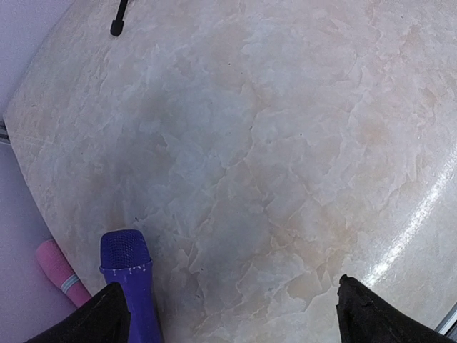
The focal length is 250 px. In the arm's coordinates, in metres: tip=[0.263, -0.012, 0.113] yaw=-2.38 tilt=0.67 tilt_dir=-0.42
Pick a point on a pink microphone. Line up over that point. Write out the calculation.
Pink microphone: pixel (54, 264)
Going straight down, the gripper lands at: (269, 253)
Error right in the picture: about -0.260 m
Error up in the picture: about -0.035 m
Picture right, in the arm's axes = (cos(yaw), sin(yaw)) = (cos(-2.38), sin(-2.38)) = (-0.724, -0.690)
Picture up, in the arm's axes = (-sin(yaw), cos(yaw)) = (0.690, -0.724)
Move = error right * picture right + error up * picture up = -0.260 * (-0.724, -0.690) + (-0.035) * (0.690, -0.724) = (0.164, 0.205) m
Target = tip + move = (0.263, -0.012) + (0.164, 0.205) = (0.427, 0.193) m
Length of the move = sqrt(0.164^2 + 0.205^2) = 0.263 m
Lined up before moving (within 0.02 m)? 0.263 >= 0.02, so no
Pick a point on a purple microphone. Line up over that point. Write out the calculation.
Purple microphone: pixel (124, 254)
Going straight down, the gripper lands at: (269, 253)
Error right in the picture: about -0.113 m
Error up in the picture: about 0.000 m
Picture right, in the arm's axes = (cos(yaw), sin(yaw)) = (cos(-2.38), sin(-2.38)) = (-0.724, -0.690)
Picture up, in the arm's axes = (-sin(yaw), cos(yaw)) = (0.690, -0.724)
Move = error right * picture right + error up * picture up = -0.113 * (-0.724, -0.690) + 0.000 * (0.690, -0.724) = (0.082, 0.078) m
Target = tip + move = (0.263, -0.012) + (0.082, 0.078) = (0.345, 0.066) m
Length of the move = sqrt(0.082^2 + 0.078^2) = 0.113 m
Lined up before moving (within 0.02 m)? 0.113 >= 0.02, so no
